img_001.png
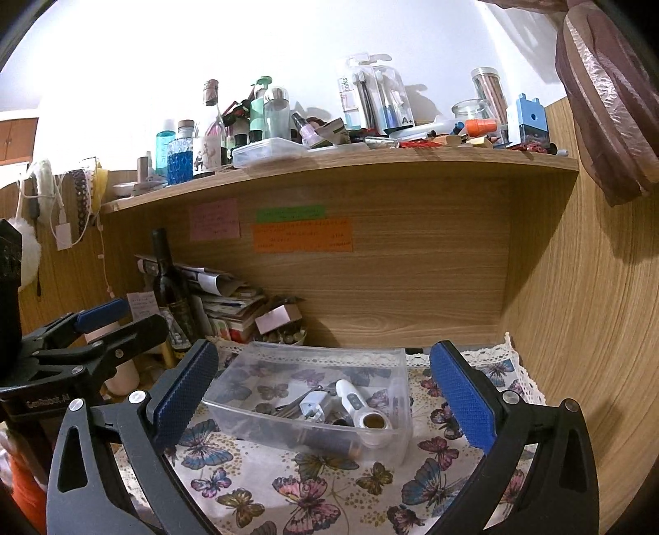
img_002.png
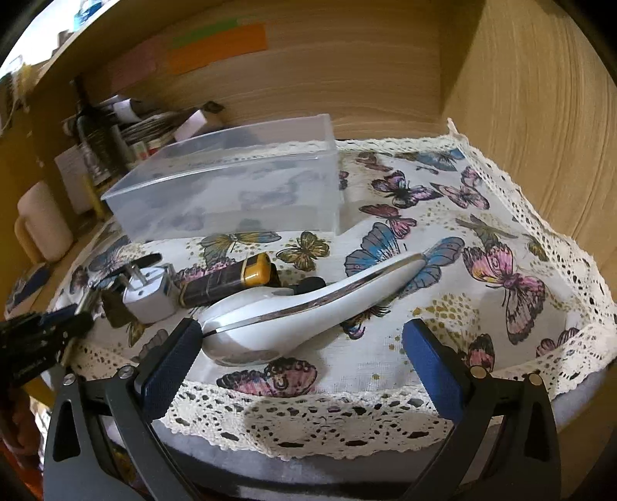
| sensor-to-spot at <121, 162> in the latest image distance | 31cm |
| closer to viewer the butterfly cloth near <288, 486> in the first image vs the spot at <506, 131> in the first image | the butterfly cloth near <288, 486> in the first image |
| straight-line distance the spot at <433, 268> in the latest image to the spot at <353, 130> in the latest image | 36cm |
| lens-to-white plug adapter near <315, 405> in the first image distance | 31cm |
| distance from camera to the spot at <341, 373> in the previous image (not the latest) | 42cm |
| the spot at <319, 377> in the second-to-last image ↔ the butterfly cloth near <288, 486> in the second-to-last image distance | 22cm |
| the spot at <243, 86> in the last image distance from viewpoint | 35cm |
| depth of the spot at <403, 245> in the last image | 19cm |
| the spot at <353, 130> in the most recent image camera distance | 40cm |
